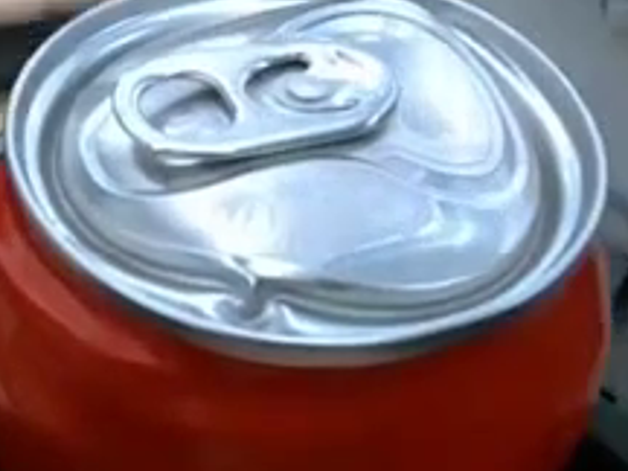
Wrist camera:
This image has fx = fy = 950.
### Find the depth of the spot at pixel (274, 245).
Approx. 3.3 inches.

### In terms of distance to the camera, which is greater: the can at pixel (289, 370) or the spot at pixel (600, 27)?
The spot at pixel (600, 27).

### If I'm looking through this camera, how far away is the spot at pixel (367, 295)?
Approx. 3.2 inches.

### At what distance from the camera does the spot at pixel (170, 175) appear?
Approx. 3.4 inches.

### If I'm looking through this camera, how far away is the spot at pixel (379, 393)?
Approx. 3.2 inches.

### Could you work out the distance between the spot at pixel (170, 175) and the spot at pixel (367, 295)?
Approx. 0.8 inches.

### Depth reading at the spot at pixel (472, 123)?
Approx. 3.9 inches.

